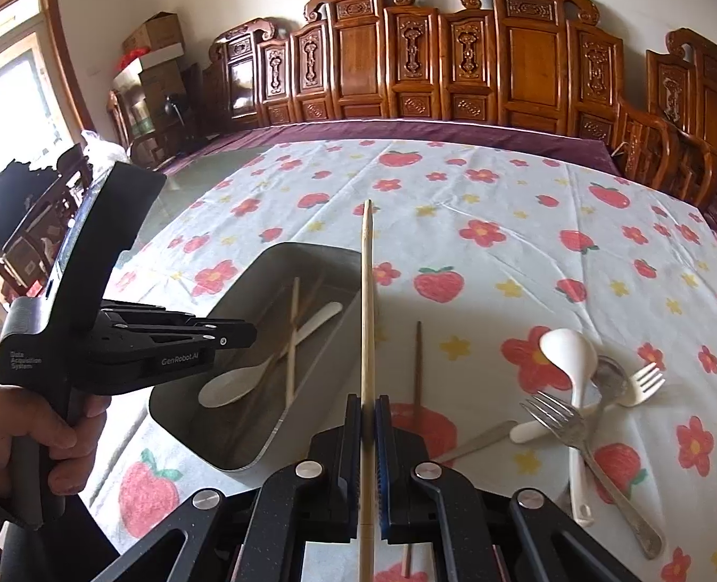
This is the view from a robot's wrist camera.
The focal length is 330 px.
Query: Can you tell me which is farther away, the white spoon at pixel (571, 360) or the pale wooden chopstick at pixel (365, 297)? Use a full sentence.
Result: Between the white spoon at pixel (571, 360) and the pale wooden chopstick at pixel (365, 297), the more distant from the lens is the white spoon.
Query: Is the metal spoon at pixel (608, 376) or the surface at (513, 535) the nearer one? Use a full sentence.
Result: Of the metal spoon at pixel (608, 376) and the surface at (513, 535), the shallower in depth is the surface at (513, 535).
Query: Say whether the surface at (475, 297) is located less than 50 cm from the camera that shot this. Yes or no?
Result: yes
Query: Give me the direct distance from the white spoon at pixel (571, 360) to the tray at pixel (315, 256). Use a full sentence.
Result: The vector from the white spoon at pixel (571, 360) to the tray at pixel (315, 256) has a length of 24.5 cm.
